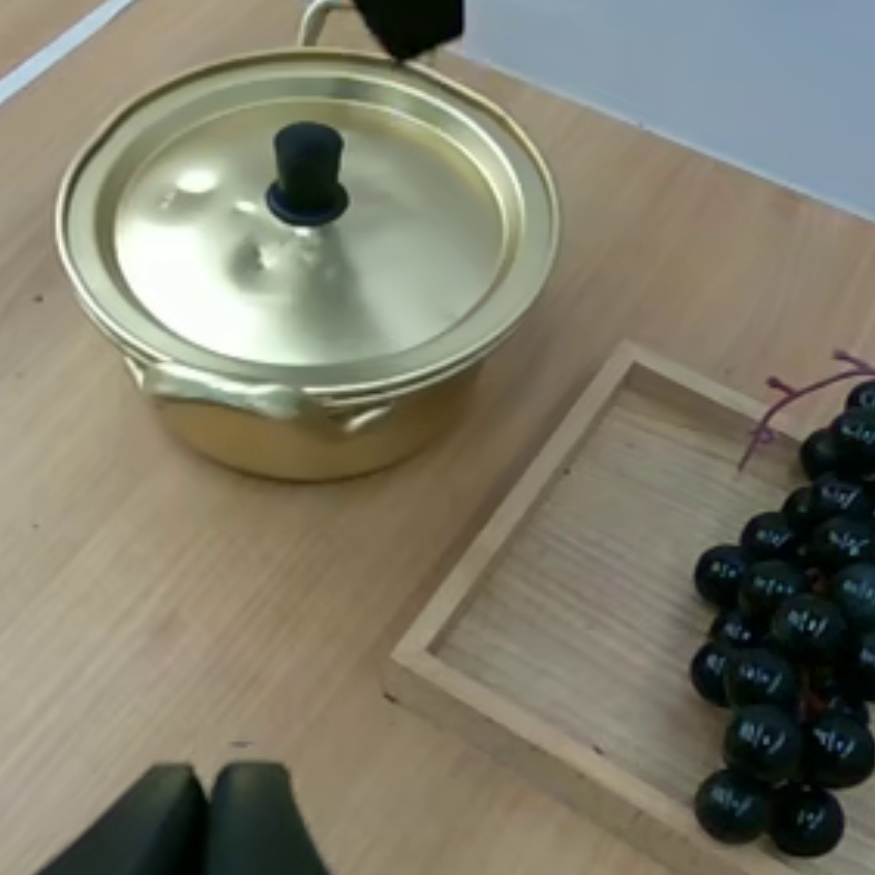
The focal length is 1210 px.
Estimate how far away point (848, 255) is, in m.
0.506
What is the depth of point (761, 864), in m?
0.330
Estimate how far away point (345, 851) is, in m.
0.354
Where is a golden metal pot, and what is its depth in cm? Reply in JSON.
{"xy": [302, 311], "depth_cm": 38.1}
